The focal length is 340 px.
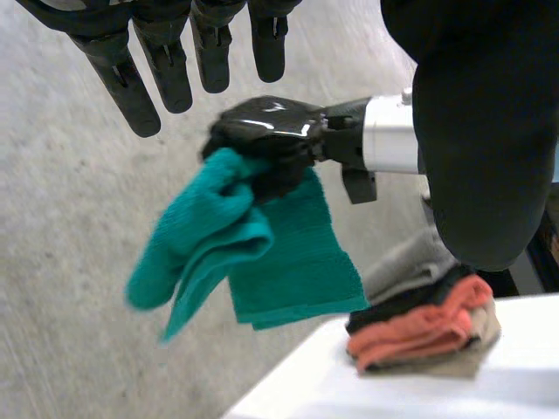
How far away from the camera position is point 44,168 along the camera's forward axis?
2.000ft

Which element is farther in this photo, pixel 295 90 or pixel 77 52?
pixel 295 90

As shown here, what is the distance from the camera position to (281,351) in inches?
33.69

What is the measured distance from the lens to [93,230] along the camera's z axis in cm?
63.8

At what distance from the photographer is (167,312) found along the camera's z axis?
68.7cm

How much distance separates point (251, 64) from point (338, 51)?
62.8 cm

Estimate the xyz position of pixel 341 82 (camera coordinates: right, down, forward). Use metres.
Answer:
(0.263, -0.564, 1.482)

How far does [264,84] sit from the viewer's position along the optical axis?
3.647 ft

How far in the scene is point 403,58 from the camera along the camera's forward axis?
215.2cm

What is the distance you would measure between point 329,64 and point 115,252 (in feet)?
3.932

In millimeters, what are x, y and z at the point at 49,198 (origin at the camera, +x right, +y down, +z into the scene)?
(-409, -25, 602)

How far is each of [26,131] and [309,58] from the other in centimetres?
105.2

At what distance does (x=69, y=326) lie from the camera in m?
0.569

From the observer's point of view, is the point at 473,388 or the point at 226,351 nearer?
the point at 473,388

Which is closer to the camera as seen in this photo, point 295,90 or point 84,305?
point 84,305

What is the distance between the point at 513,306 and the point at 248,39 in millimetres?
1045

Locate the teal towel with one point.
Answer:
(289, 261)

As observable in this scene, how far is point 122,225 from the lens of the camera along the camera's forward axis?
2.220 ft
